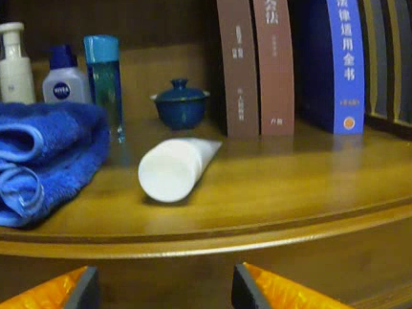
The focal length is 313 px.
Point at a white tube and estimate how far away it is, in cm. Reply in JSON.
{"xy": [176, 169], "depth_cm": 18.2}
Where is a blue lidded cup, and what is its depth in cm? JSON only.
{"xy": [180, 103], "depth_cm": 36.2}
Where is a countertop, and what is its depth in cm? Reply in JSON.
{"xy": [311, 182], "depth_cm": 19.7}
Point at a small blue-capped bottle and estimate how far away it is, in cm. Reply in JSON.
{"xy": [65, 76], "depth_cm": 36.7}
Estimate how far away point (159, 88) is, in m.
0.468
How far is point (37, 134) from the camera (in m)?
0.185
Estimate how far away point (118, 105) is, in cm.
36.1
